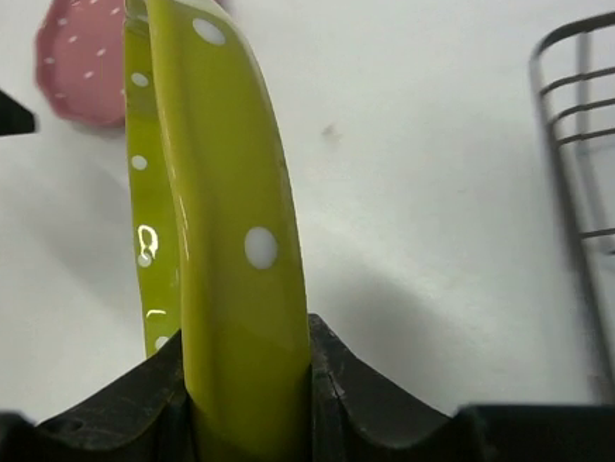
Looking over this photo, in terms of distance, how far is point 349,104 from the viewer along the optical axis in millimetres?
431

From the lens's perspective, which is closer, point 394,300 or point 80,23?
point 394,300

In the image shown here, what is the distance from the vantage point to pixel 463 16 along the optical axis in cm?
42.4

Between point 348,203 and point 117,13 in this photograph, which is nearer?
point 348,203

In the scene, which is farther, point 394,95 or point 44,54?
point 44,54

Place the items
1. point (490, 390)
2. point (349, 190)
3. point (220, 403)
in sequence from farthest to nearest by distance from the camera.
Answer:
point (349, 190) → point (490, 390) → point (220, 403)

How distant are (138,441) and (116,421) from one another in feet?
0.047

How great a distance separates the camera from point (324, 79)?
1.455ft

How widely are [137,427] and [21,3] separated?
0.645 m

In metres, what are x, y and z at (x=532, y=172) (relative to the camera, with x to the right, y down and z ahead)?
(0.147, -0.038, 0.379)

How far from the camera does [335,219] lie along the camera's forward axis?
409 millimetres

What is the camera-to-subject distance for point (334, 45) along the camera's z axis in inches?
17.65

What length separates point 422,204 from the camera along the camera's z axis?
0.394m

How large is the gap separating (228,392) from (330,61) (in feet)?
1.276

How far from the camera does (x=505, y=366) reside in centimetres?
35.1

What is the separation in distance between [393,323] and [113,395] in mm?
307

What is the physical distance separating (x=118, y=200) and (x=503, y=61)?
321 mm

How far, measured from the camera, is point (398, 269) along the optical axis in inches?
15.18

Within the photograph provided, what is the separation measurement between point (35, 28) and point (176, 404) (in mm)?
595

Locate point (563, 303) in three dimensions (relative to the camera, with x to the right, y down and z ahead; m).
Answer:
(0.156, 0.045, 0.352)

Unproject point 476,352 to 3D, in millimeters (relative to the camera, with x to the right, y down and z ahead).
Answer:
(106, 77, 358)

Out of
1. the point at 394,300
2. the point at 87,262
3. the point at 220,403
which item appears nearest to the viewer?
the point at 220,403

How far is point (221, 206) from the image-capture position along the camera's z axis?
9.8cm
